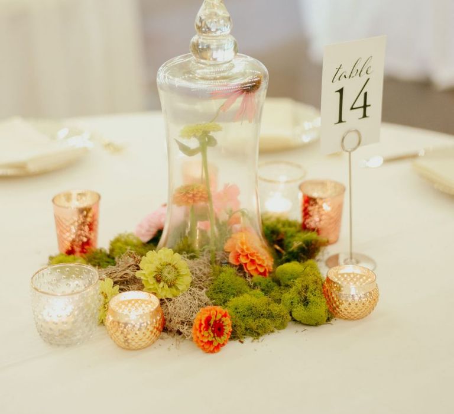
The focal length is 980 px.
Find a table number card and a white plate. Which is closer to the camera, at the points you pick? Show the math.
Table number card: at (352, 91), depth ≈ 117.3 cm
White plate: at (288, 125), depth ≈ 160.4 cm
Comparison: 117.3 < 160.4
Closer to the camera: table number card
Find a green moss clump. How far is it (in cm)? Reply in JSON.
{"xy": [291, 240], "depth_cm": 123.8}
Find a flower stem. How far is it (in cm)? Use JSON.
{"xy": [210, 200], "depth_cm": 115.7}
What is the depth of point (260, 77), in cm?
112.2
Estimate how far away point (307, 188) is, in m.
1.330
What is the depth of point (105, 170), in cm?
153.3
